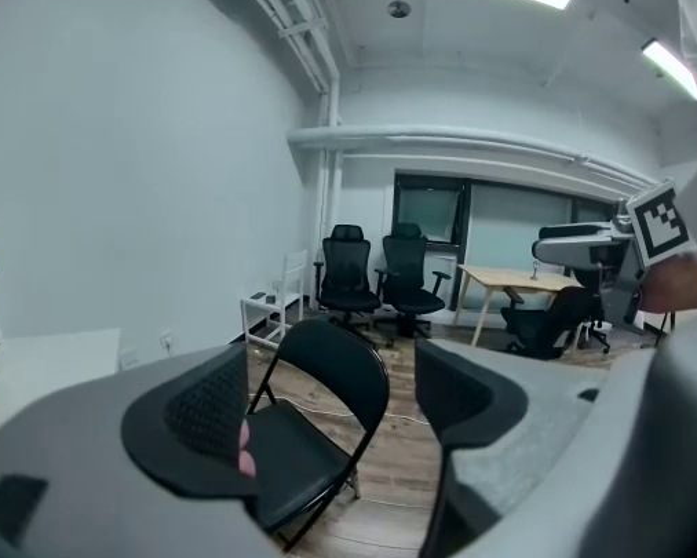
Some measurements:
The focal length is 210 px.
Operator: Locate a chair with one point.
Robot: [307, 429]
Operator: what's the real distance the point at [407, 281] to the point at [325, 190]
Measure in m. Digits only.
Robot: 1.44
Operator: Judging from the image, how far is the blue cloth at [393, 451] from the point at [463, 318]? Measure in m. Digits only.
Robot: not found
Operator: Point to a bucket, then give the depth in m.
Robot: no bucket visible
